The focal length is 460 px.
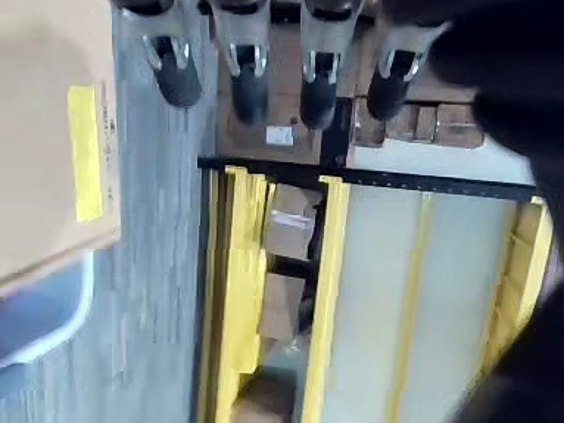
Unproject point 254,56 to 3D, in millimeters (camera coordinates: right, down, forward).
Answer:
(-10, -56, 174)

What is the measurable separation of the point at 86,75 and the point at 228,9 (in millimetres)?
302

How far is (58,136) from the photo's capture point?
0.371 meters

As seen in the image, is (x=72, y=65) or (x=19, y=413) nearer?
(x=72, y=65)

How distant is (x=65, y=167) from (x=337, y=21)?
11.54 inches

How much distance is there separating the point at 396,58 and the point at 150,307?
136.3cm

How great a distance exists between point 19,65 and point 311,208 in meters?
1.258

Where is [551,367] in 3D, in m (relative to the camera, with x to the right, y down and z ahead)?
(0.087, 0.050, 0.143)

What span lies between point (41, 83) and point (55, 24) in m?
0.045

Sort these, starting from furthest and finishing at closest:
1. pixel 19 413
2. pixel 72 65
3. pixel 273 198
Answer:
1. pixel 273 198
2. pixel 19 413
3. pixel 72 65

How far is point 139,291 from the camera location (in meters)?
1.343

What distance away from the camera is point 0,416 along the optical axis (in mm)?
867

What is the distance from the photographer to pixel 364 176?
153.5cm

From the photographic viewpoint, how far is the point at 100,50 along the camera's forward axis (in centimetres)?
40.6

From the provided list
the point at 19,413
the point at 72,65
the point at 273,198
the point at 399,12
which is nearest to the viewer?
the point at 399,12

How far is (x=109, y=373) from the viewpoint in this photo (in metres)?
1.226

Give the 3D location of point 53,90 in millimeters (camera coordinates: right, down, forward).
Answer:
(-173, -91, 361)

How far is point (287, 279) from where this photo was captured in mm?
1664

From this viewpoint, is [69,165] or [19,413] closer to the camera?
[69,165]

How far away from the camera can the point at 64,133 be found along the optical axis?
0.376 meters

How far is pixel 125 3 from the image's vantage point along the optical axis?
0.117 m

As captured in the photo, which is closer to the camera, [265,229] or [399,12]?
[399,12]

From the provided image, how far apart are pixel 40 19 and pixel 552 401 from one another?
1.249 feet
